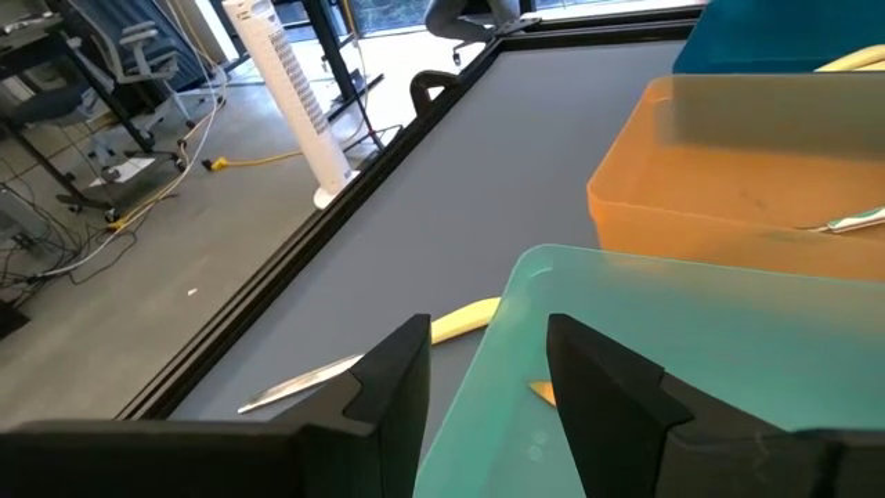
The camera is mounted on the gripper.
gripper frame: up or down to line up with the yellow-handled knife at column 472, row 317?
down
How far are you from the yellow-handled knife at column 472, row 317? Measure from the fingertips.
21.4 cm
